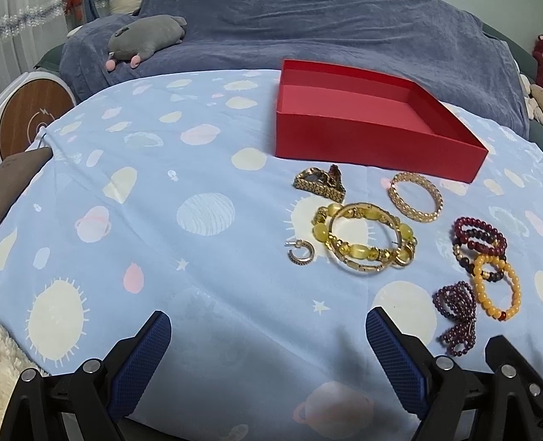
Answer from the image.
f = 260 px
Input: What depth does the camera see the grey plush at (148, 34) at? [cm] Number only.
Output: 82.9
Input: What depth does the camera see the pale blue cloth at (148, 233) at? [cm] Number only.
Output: 18.1
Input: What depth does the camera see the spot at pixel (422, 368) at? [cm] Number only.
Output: 6.3
